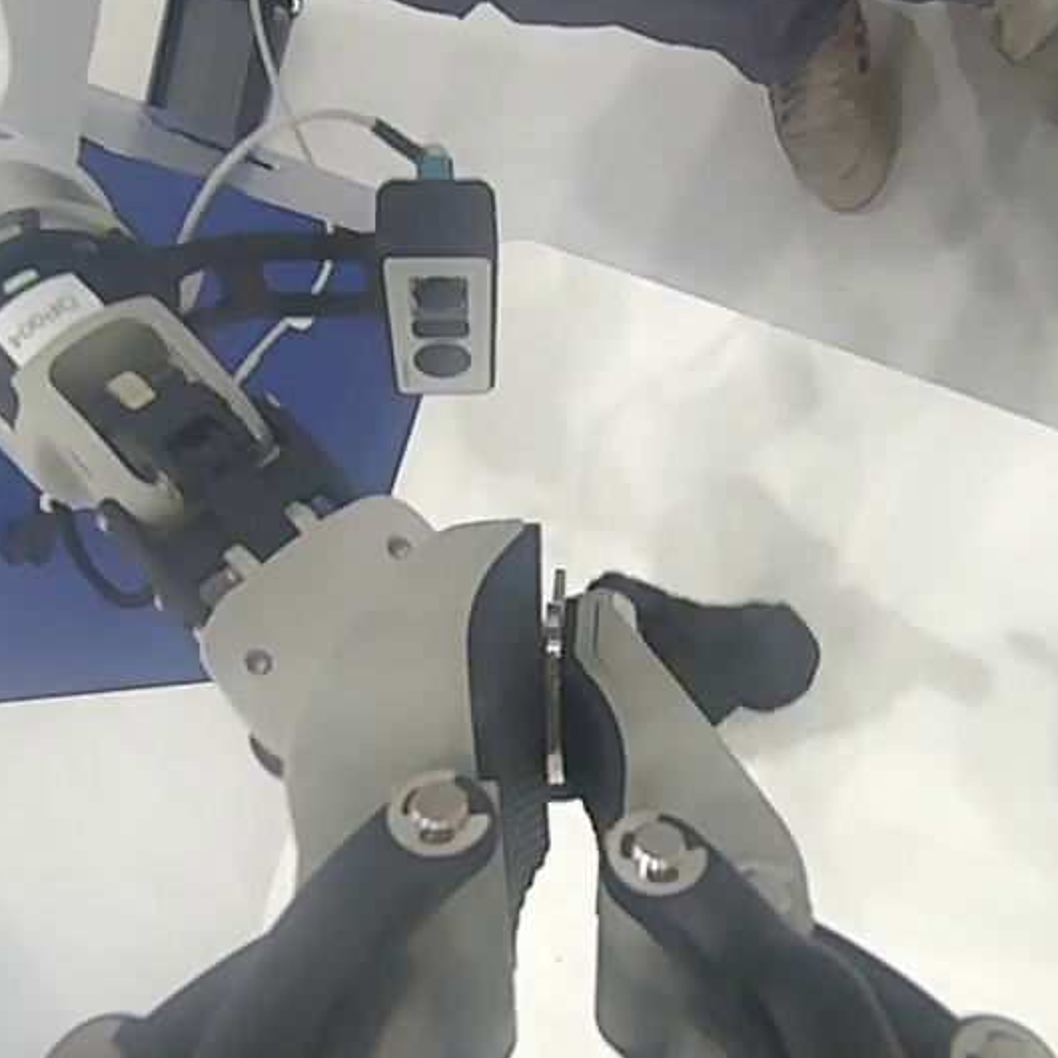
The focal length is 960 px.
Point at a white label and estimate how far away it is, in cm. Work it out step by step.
Location: (44, 312)
Edge pixels: (1, 343), (83, 285)
Size in pixels = √((83 − 1)² + (343 − 285)²) = 100 px
Physical size ≈ 2.4 cm
Distance from the camera = focal length × physical size ÷ size in pixels = 960 × 2.4 ÷ 100 = 23.0 cm
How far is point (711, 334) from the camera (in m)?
0.450
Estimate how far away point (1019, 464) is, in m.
0.364
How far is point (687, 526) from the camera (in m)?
0.461
